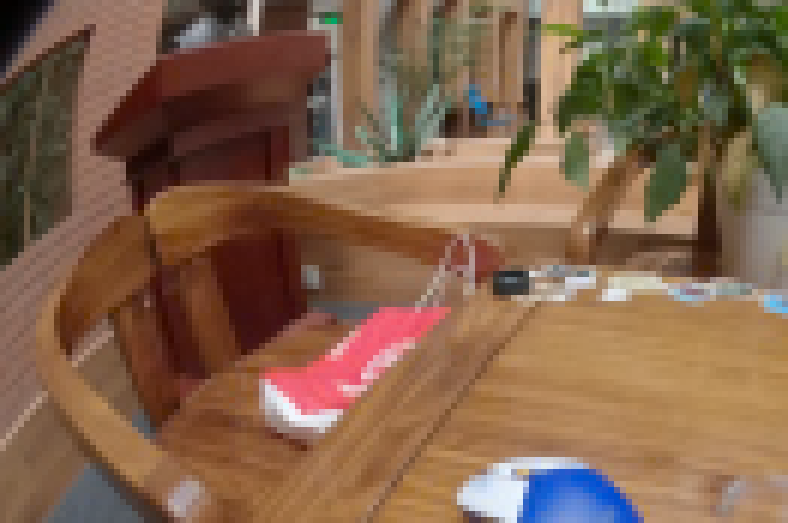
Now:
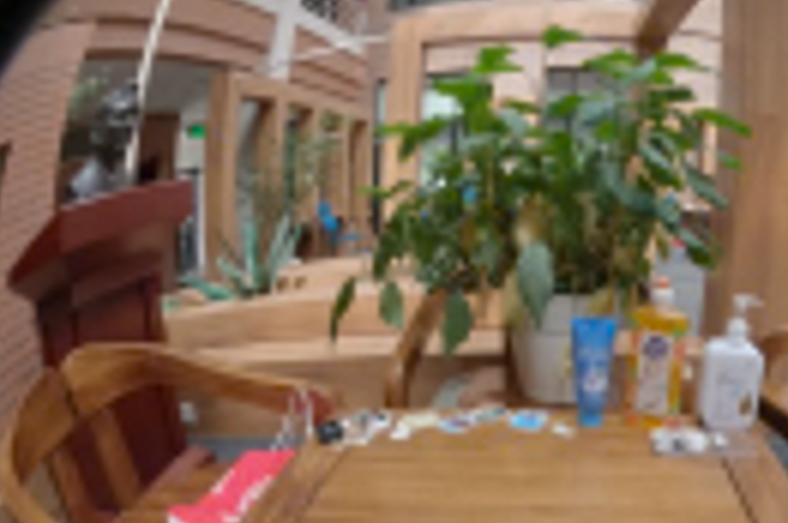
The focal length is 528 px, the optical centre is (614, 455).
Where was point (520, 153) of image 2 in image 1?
[747, 12]
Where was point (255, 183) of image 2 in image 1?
[398, 62]
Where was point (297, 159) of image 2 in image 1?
[444, 41]
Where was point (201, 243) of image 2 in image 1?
[337, 119]
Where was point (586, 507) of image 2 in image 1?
out of view
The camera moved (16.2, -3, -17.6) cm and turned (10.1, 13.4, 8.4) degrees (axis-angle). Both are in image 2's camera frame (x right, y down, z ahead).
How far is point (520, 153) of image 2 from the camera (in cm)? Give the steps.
Match in image 1: (747, 12)
Lens distortion: too large to triangulate
Depth by eye ≈ 98.3 cm
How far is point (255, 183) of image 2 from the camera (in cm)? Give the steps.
Match in image 1: (398, 62)
Lens distortion: too large to triangulate
Depth by eye ≈ 432.6 cm
